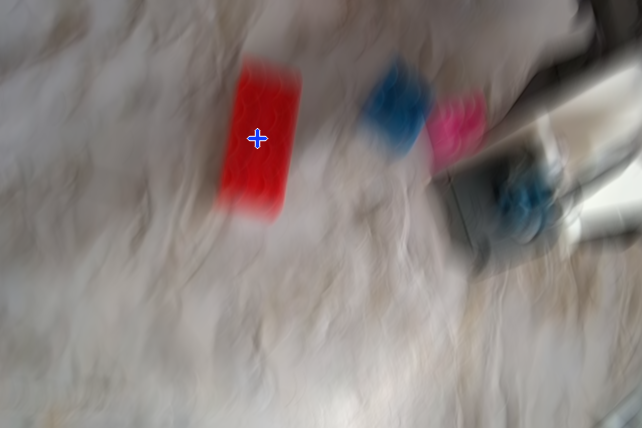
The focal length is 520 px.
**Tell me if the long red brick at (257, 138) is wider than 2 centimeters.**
Yep

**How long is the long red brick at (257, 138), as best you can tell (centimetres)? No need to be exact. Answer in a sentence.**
Along its longest axis, the long red brick at (257, 138) measures 6 centimeters.

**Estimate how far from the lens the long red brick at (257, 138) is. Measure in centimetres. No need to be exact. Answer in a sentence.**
The depth of the long red brick at (257, 138) is 26 centimeters.

